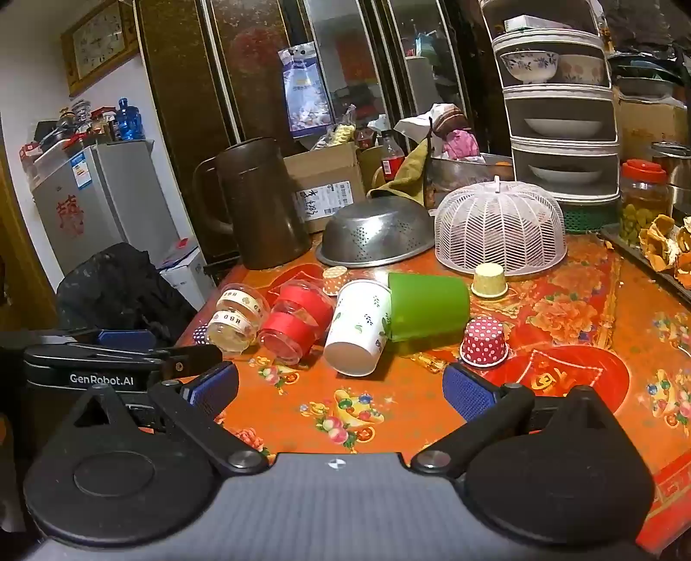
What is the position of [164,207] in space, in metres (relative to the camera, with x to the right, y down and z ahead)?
(-1.054, -0.481, 1.675)

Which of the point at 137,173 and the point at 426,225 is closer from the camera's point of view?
the point at 426,225

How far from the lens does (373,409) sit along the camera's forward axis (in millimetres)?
277

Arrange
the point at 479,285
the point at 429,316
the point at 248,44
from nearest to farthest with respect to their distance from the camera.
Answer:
the point at 429,316 < the point at 479,285 < the point at 248,44

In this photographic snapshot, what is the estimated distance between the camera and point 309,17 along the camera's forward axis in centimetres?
89.5

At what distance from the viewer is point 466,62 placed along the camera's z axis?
95.7 cm

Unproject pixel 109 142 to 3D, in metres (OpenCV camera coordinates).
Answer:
(-1.159, -0.732, 1.183)

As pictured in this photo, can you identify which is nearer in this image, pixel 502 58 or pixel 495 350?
pixel 495 350

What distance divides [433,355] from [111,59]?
2298mm

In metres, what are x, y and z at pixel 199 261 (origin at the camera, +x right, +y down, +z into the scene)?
(-0.631, -0.119, 1.341)

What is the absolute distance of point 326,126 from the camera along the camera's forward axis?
103.5 cm

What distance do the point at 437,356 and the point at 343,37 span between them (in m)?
1.191

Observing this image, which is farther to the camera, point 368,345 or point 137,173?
point 137,173

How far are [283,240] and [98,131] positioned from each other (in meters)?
1.360

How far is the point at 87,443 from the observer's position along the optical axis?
4.3 centimetres

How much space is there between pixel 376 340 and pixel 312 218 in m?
0.522

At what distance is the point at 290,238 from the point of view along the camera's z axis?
65.3cm

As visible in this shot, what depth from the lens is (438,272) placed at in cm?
46.9

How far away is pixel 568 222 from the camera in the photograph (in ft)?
1.529

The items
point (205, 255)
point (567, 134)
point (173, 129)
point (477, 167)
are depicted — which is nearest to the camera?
point (567, 134)

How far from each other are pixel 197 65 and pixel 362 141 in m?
0.795

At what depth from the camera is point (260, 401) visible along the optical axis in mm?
318

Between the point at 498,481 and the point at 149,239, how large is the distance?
68.86 inches
